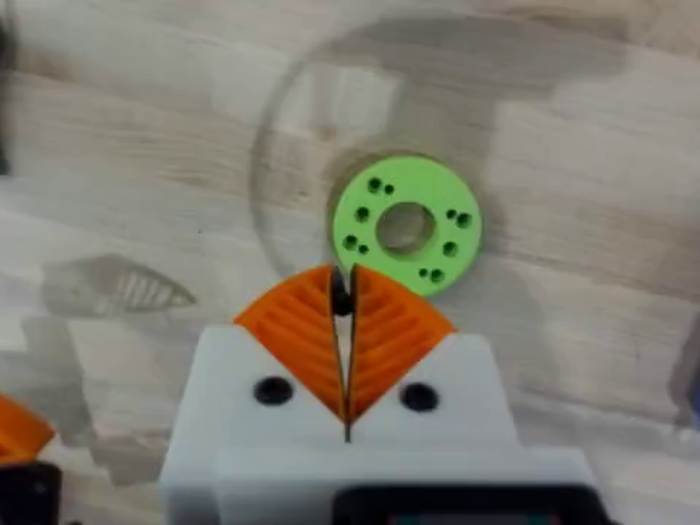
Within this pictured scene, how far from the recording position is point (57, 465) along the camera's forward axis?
1.333 feet

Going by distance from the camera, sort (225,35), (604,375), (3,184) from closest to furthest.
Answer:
(225,35) → (3,184) → (604,375)

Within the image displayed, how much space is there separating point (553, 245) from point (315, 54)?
0.188 meters

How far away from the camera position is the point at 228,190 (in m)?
0.336

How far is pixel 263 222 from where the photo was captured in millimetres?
342

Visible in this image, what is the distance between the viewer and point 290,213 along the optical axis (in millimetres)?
340

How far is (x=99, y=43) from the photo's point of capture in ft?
1.020

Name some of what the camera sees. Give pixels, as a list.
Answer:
- small dark screw [340,293]

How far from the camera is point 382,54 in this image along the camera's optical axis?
1.015ft

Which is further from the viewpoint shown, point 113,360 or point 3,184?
point 113,360

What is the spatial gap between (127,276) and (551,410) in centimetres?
30.7

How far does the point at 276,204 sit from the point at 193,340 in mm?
115

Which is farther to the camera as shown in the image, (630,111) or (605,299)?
(605,299)

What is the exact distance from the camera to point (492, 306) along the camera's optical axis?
14.02 inches

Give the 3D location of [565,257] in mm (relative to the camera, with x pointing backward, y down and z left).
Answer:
(-345, -3, -137)

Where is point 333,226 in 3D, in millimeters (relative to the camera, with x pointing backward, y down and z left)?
(-329, -22, 11)

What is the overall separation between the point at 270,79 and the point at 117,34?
0.094 meters

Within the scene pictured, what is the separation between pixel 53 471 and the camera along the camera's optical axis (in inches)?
15.83
